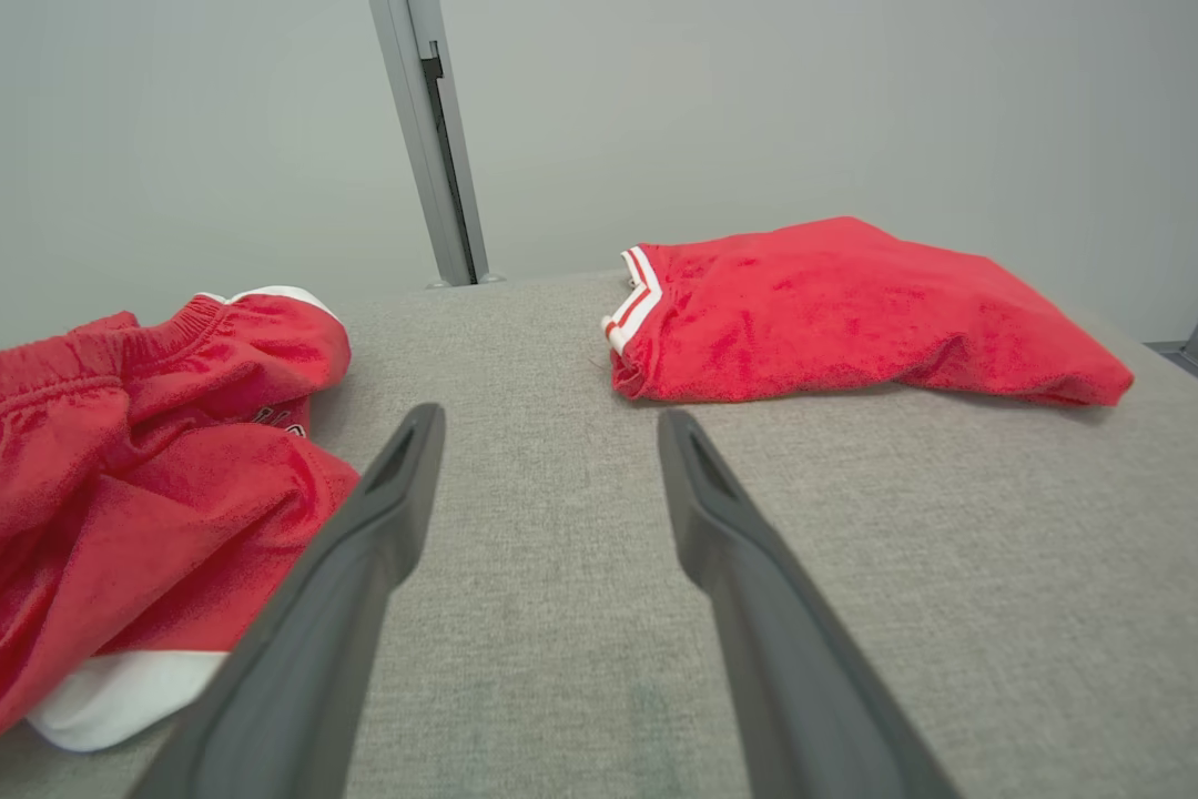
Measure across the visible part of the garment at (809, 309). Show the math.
Real span ≈ 20.4 cm
Edge pixels: (619, 308), (1060, 312)
Span in pixels = √((1060 - 619)² + (312 - 308)²) = 441 px
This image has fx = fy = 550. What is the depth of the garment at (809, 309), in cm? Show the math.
Depth = focal length × real span / span in pixels = 550 × 20.4 / 441 = 25.4 cm
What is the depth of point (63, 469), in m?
0.149
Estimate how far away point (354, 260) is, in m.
0.682
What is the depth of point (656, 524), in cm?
19.5
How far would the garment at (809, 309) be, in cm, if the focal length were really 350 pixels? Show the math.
Depth = focal length × real span / span in pixels = 350 × 20.4 / 441 = 16.2 cm
